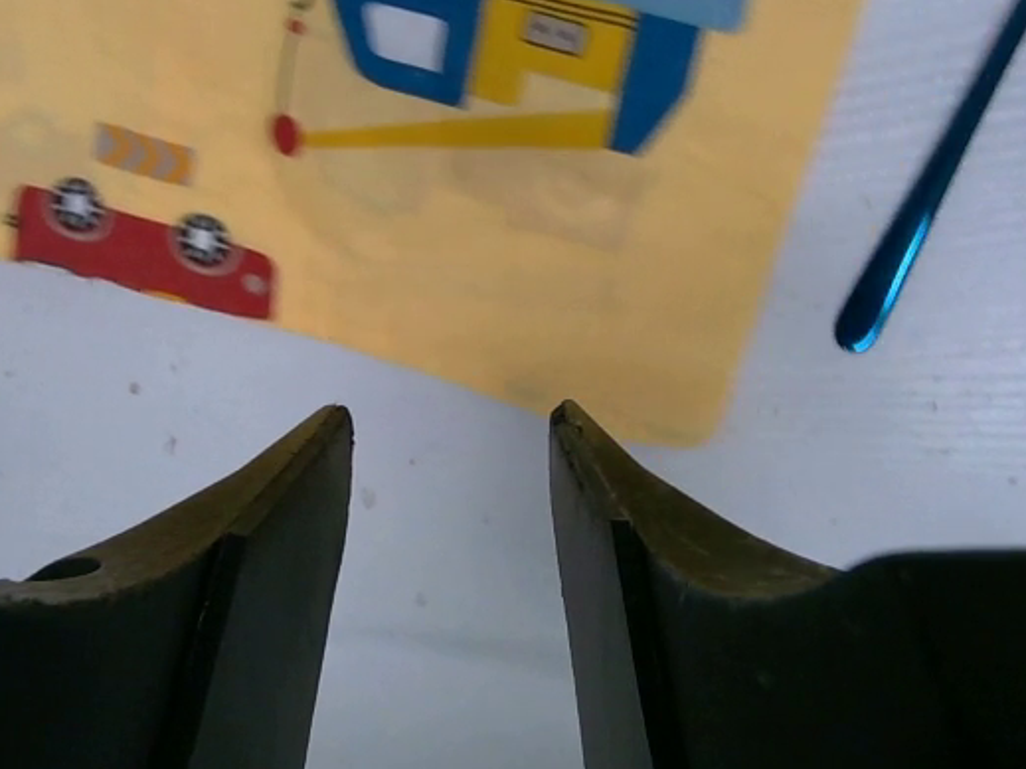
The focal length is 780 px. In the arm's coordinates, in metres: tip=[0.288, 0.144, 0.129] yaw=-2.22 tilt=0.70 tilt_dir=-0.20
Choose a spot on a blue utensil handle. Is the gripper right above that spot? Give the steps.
Blue utensil handle: pixel (967, 115)
Spot straight below the gripper: (575, 300)
Error right in the picture ~ 0.099 m
Error up in the picture ~ 0.054 m
Picture right, in the arm's axes = (cos(yaw), sin(yaw)) = (cos(-2.22), sin(-2.22)) = (-0.605, -0.797)
Picture up, in the arm's axes = (-sin(yaw), cos(yaw)) = (0.797, -0.605)
Move = error right * picture right + error up * picture up = 0.099 * (-0.605, -0.797) + 0.054 * (0.797, -0.605) = (-0.017, -0.112) m
Target = tip + move = (0.288, 0.144) + (-0.017, -0.112) = (0.271, 0.032) m
Length of the move = sqrt((-0.017)**2 + (-0.112)**2) = 0.113 m
Lined up (within 0.02 m)? 0.113 >= 0.02, so no
